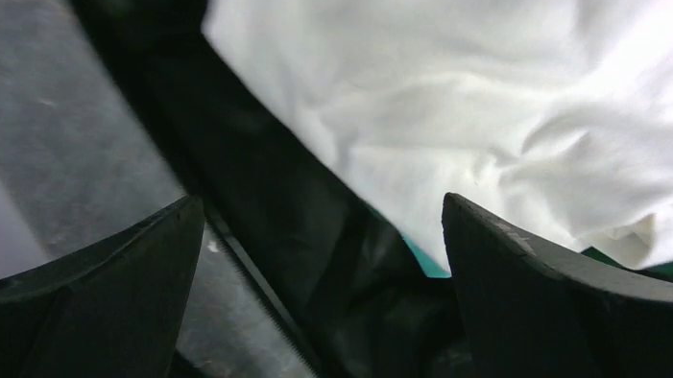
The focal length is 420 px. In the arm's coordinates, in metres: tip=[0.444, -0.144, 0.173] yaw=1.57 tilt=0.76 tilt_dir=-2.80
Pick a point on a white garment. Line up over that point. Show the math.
White garment: pixel (482, 56)
Where the gripper would land: (363, 162)
Offset right in the image ≈ 0.055 m
Offset up in the image ≈ 0.052 m
Image right, in the arm's axes = (cos(yaw), sin(yaw)) = (cos(1.57), sin(1.57)) = (0.001, 1.000)
Image up, in the arm's axes = (-sin(yaw), cos(yaw)) = (-1.000, 0.001)
Move = offset right · image right + offset up · image up = 0.055 · (0.001, 1.000) + 0.052 · (-1.000, 0.001) = (-0.052, 0.055) m
Target = tip + move = (0.444, -0.144) + (-0.052, 0.055) = (0.392, -0.089) m
Length of the move = √((-0.052)² + 0.055²) = 0.076 m
Lined up already (within 0.02 m)? 0.076 ≥ 0.02, so no
